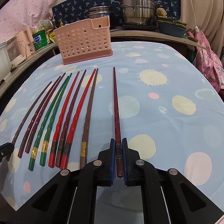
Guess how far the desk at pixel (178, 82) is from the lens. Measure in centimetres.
19.5 cm
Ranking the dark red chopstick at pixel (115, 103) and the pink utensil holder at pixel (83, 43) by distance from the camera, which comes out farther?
the pink utensil holder
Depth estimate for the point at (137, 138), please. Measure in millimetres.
131 mm
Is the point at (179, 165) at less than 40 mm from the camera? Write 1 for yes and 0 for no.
0
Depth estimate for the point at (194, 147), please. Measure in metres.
0.106 m
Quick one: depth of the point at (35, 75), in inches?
13.9 in
